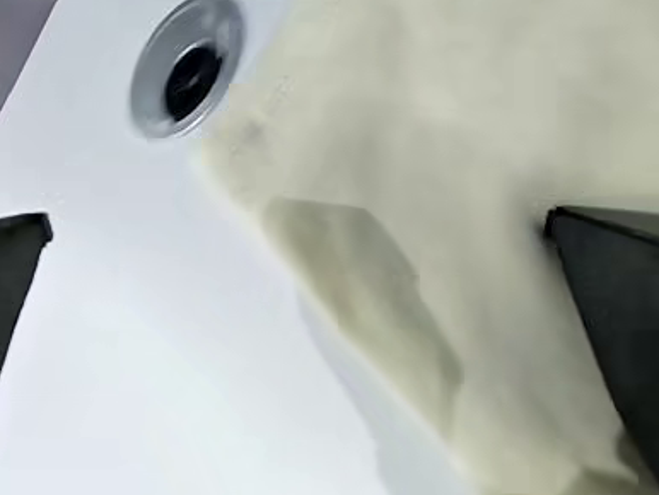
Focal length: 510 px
Checking: how far is the spot at pixel [326, 263] from my camera right now?
~125 mm
How much extra depth does the spot at pixel [128, 151] have over the spot at pixel [292, 326]?
~87 mm
Estimate the distance between the camera and the spot at pixel [627, 84].
~93 mm
Give me the range from the camera to the spot at pixel [260, 485].
~127 mm
